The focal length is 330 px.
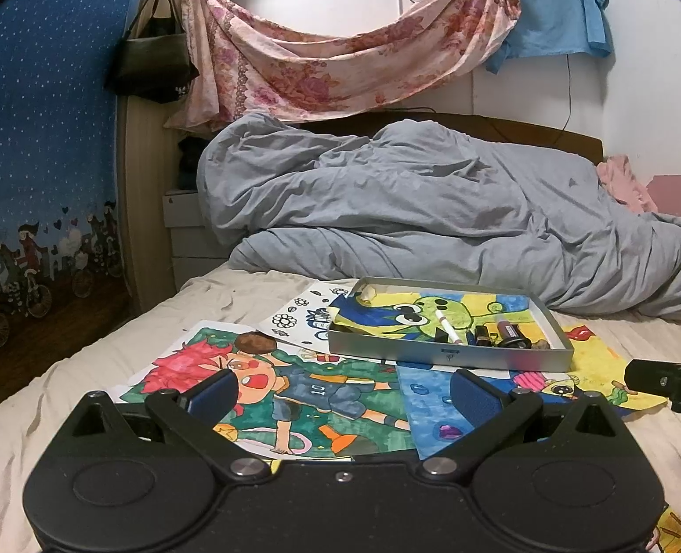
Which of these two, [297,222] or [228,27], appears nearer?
[297,222]

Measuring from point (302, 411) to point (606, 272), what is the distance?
1.957 ft

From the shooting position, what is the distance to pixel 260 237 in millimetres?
816

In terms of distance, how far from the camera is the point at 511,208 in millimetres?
674

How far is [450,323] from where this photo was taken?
530 millimetres

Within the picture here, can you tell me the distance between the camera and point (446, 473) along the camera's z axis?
0.06 m

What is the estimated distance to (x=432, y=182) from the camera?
2.345ft

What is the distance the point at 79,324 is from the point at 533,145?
186.1cm

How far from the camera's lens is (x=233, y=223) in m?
0.84

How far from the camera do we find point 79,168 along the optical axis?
0.73 m

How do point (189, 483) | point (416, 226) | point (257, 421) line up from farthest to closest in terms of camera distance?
point (416, 226) > point (257, 421) > point (189, 483)

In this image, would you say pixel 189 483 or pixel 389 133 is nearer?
pixel 189 483

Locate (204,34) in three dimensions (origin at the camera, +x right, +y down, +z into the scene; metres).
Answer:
(-0.572, -1.033, 1.019)

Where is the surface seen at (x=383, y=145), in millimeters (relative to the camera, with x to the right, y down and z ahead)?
(124, -382, 898)

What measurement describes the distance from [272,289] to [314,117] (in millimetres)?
848

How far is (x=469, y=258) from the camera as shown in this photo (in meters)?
0.63

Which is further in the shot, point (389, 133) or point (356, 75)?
point (356, 75)

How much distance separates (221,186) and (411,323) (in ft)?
2.11

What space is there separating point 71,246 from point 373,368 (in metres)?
0.93

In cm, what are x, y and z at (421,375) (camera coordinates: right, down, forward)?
(10.2, 12.4, 39.4)

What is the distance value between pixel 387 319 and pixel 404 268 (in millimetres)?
154

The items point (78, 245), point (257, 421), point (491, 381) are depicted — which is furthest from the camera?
point (78, 245)

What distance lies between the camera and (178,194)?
114.0 centimetres
